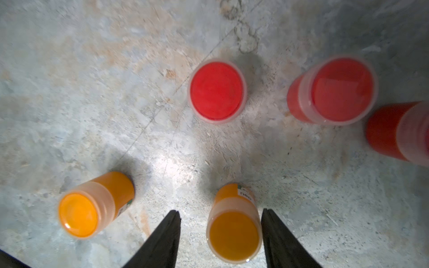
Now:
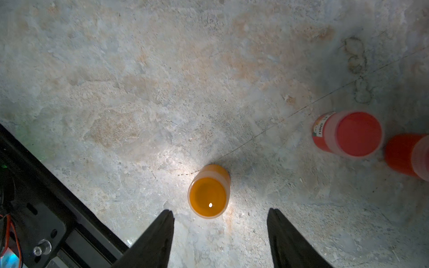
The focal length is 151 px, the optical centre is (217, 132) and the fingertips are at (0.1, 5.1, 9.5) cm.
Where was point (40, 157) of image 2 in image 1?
out of view
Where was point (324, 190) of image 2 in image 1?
[234, 167]
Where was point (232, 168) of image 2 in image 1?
[132, 170]
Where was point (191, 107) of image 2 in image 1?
[70, 115]
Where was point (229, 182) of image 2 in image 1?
[132, 187]
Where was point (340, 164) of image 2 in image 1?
[244, 132]
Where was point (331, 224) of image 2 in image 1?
[252, 204]
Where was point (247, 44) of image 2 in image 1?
[106, 23]
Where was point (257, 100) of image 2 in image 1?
[135, 85]
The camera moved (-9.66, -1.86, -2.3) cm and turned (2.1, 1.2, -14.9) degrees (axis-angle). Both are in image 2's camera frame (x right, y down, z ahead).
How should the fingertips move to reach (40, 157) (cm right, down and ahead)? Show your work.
Match in image 1: out of view, so can't triangulate
Depth ≈ 17.3 cm
Right of the camera ≈ -20.5 cm
Down from the camera ≈ 2.7 cm
Offset = (right, down, depth) - fingertips = (-20.5, 2.7, 17.3) - (0.1, 5.1, 9.5) = (-20.6, -2.4, 7.8) cm
If I closed now, would that point be between the fingertips? no
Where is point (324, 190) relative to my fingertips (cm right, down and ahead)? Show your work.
Match in image 1: (234, 167)
Lens distortion: small
Corrected for the turn = (234, 167) rotated by (-2.1, -1.2, 14.9) degrees = (221, 176)
Disparity in x = 221 - 324 = -103 px
Pixels from centre = 221 - 217 = 4 px
Depth = (focal length · move right - pixels from centre · move ahead) / disparity = (151 · (-9.66) - 4 · (-2.3)) / (-103) = (-1458.66 - (-9.2)) / (-103) = -1449.46 / (-103) = 14.1 cm
Right of the camera ≈ 10.0 cm
Down from the camera ≈ 5.1 cm
Offset = (right, down, depth) - fingertips = (10.0, 5.1, 14.1) - (0.1, 5.1, 9.5) = (9.9, 0.0, 4.6) cm
If I closed now, would that point be between the fingertips? no
